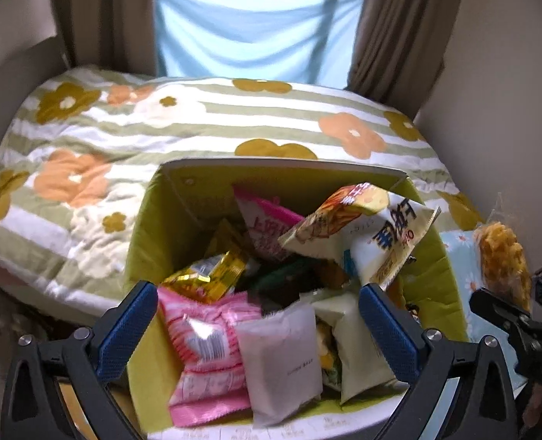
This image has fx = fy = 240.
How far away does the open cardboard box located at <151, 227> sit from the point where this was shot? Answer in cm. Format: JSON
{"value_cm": 20.1}
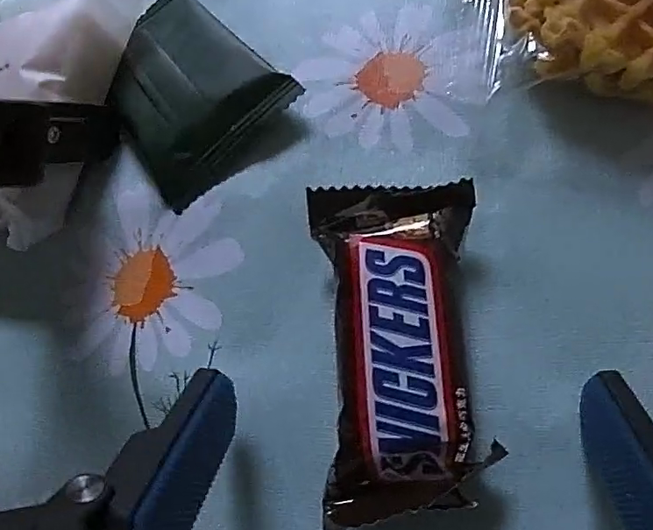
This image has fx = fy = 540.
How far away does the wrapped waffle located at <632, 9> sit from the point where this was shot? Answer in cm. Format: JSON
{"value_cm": 11.4}
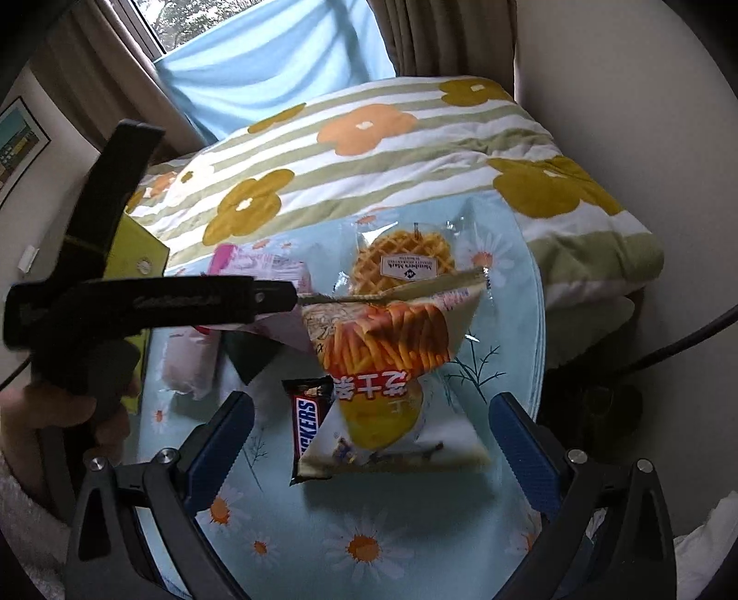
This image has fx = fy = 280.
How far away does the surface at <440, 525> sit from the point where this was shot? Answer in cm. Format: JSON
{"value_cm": 13.9}
